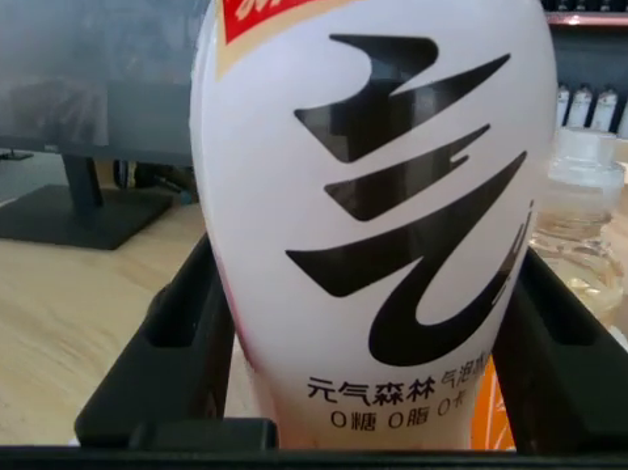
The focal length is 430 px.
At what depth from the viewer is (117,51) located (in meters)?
0.543

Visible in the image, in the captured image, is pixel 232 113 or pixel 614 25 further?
pixel 614 25

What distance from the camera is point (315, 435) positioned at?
0.090m

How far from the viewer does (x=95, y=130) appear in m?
0.568

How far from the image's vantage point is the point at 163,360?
0.255ft

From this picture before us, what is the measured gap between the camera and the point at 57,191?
0.702 metres

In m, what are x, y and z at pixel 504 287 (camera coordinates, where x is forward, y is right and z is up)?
(0.078, 0.035, -0.010)

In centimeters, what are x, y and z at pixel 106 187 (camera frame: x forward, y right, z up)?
(72.4, -34.4, 7.8)

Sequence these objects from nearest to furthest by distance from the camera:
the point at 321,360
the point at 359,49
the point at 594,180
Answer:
the point at 359,49, the point at 321,360, the point at 594,180

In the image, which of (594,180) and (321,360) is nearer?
(321,360)

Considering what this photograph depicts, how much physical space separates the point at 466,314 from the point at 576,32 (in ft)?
6.735

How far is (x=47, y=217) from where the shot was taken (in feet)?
2.040

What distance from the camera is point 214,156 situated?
0.069m

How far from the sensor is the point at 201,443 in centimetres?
6.1

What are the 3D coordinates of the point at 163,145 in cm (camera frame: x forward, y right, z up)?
(55.6, -19.3, 11.4)

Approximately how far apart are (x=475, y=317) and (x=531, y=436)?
1.01 inches

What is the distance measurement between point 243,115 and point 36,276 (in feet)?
1.774

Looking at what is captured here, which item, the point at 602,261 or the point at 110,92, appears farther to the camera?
the point at 110,92

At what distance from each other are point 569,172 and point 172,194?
2.090 ft

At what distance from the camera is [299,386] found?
8.4 centimetres

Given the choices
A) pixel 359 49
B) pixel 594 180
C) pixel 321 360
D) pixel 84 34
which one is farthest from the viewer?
pixel 84 34

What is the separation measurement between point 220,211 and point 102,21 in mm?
590

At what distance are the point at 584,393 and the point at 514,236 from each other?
27mm
